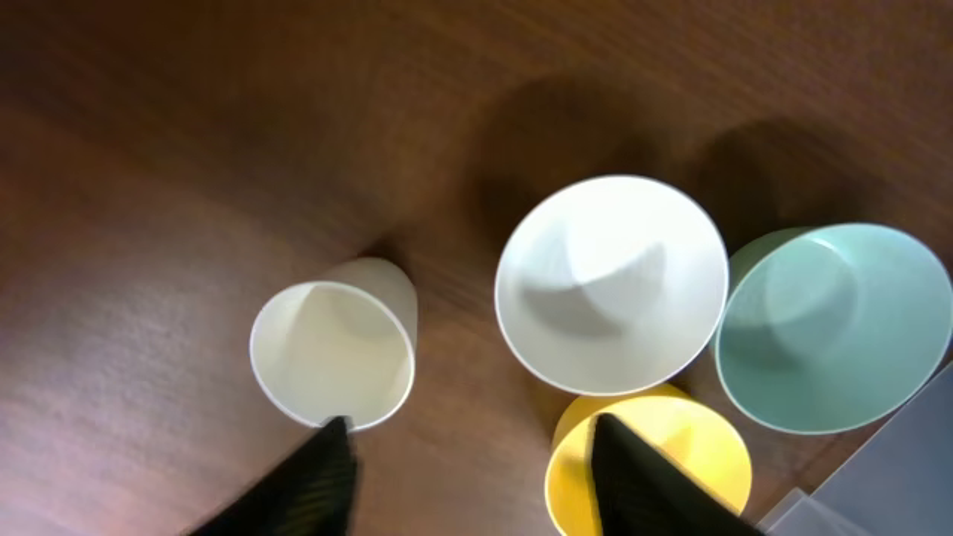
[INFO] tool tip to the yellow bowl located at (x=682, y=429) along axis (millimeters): 168
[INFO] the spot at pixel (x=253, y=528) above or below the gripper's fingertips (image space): below
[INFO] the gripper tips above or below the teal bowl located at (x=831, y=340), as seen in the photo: below
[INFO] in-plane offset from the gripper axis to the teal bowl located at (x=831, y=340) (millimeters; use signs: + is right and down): [224, 101]
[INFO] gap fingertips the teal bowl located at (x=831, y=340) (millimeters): 306
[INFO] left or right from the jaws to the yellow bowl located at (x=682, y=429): right
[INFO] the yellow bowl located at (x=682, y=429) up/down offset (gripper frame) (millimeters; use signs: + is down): 162
